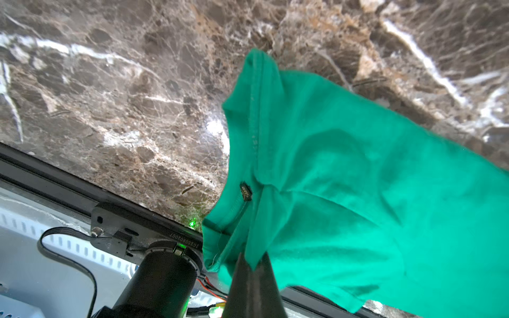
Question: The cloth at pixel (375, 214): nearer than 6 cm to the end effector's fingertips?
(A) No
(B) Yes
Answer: A

